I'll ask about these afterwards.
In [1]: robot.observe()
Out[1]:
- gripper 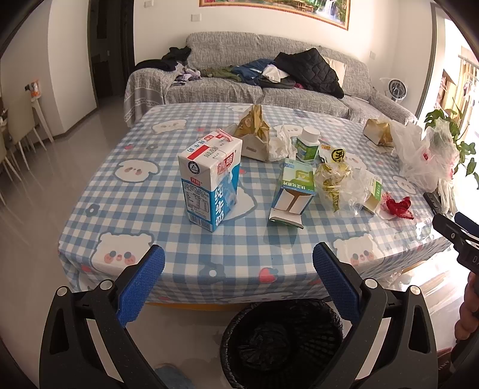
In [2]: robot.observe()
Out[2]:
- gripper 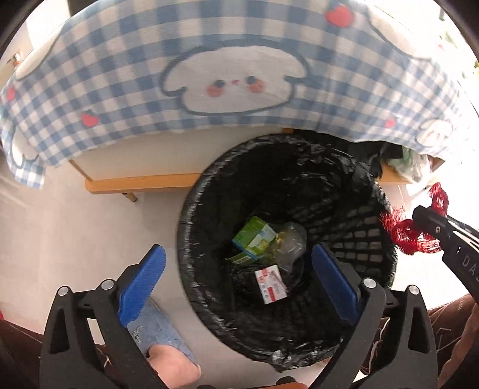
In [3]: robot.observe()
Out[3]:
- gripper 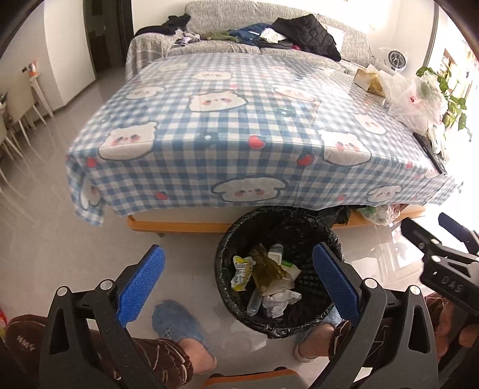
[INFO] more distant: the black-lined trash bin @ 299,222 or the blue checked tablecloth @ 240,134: black-lined trash bin
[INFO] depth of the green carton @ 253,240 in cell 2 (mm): 373
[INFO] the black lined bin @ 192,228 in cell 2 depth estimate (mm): 187
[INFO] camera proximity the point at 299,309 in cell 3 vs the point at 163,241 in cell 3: point at 299,309 in cell 3
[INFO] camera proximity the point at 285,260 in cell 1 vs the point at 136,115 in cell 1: point at 285,260 in cell 1
